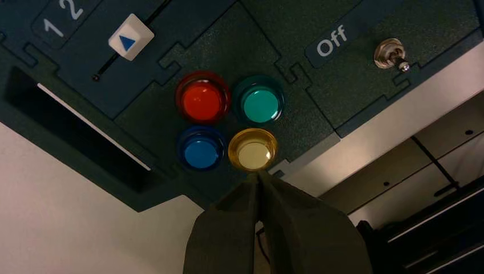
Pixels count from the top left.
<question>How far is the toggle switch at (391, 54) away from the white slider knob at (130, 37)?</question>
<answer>13.9 cm</answer>
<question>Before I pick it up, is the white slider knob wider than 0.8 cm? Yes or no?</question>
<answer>yes</answer>
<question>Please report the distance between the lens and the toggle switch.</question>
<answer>13.8 cm</answer>
